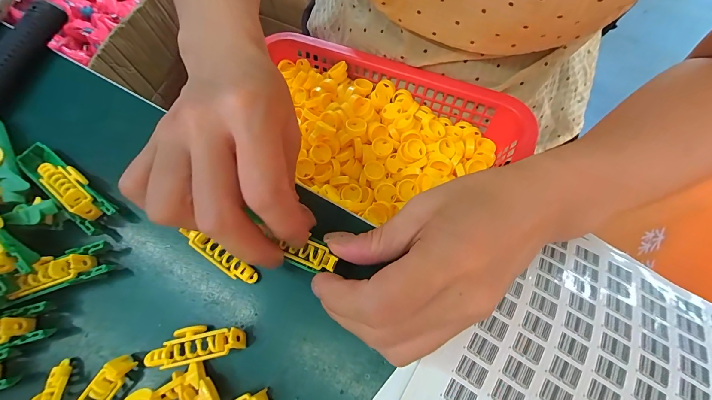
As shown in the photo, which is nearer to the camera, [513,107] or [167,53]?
[513,107]

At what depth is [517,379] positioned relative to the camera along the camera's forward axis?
6.31 inches

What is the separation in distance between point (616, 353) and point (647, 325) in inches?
1.19

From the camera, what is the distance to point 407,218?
16.1 cm

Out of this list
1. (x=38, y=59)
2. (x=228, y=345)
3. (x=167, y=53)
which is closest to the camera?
(x=228, y=345)

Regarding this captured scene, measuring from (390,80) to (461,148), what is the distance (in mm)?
95

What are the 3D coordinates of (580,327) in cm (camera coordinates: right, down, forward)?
(12.3, 7.0, 17.1)

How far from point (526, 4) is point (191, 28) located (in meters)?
0.208

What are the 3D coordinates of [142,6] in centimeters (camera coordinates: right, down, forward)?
(-41.4, -37.6, 60.5)

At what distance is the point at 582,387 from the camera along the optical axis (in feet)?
0.520

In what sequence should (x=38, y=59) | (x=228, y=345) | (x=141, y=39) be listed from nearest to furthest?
(x=228, y=345) < (x=38, y=59) < (x=141, y=39)

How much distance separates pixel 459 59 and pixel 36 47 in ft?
1.066

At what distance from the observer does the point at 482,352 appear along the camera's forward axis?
16.5 centimetres

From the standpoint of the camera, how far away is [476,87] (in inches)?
11.17

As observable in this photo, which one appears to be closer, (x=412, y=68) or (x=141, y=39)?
(x=412, y=68)

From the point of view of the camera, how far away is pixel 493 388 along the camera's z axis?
15.9 cm

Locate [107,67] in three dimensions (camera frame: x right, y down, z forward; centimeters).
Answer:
(-46.4, -24.8, 58.1)

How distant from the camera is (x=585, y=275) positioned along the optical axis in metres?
0.191

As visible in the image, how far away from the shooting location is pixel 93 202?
0.608ft

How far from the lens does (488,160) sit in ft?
0.927

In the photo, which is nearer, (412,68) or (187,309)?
(187,309)

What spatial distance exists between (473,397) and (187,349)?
0.486 feet

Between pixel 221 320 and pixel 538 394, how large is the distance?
0.562 ft
